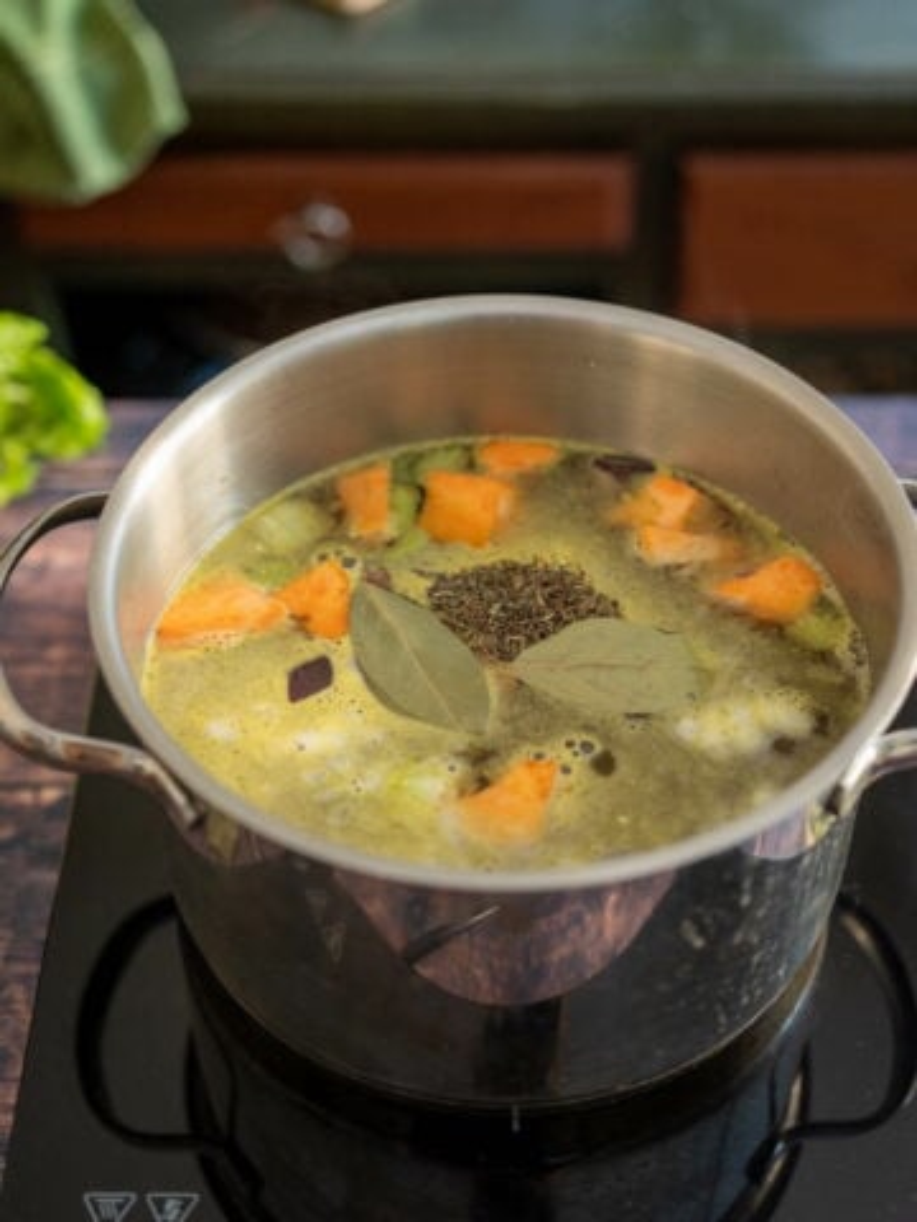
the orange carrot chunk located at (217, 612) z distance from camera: 859 mm
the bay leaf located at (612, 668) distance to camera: 834 mm
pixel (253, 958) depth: 769 mm
